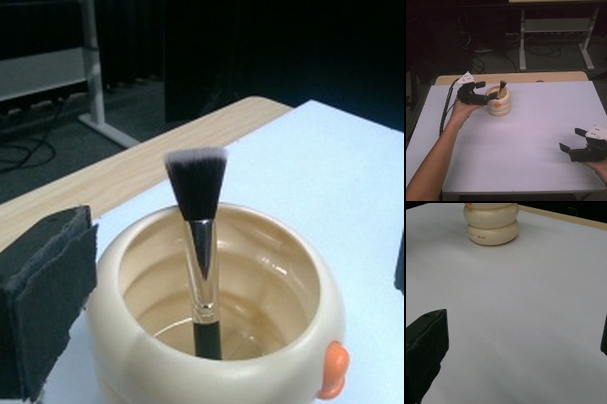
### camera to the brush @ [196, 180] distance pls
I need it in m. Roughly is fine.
0.16 meters

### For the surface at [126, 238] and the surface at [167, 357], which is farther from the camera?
the surface at [126, 238]

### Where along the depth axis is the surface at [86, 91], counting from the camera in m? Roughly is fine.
2.14 meters

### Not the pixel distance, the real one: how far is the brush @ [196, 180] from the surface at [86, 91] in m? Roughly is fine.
2.18 meters

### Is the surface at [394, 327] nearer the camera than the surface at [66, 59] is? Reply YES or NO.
YES

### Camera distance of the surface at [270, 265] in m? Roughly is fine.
0.18 meters

